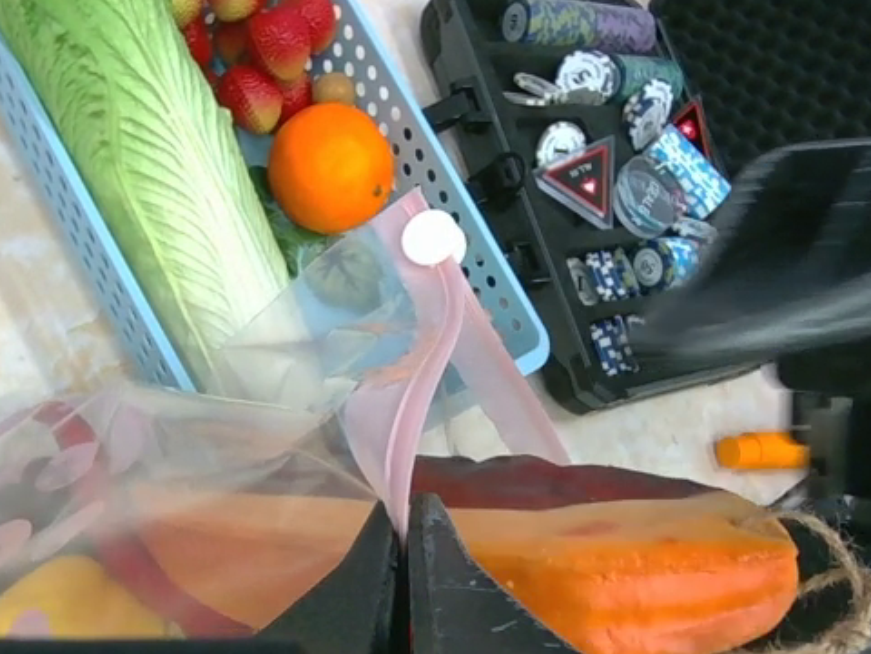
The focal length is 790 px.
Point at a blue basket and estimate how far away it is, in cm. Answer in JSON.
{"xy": [356, 57], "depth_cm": 48.4}
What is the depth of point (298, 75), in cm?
45.6
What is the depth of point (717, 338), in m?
0.133
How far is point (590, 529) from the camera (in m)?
0.158
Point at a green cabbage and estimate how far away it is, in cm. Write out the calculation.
Position in the image: (84, 24)
Opposite edges: (88, 184), (221, 110)
Size in pixels = sqrt((221 - 88)^2 + (184 - 110)^2) = 152 px
Actual size: about 7.1 cm
Depth = focal length * actual size / size in pixels = 790 * 7.1 / 152 = 36.9 cm
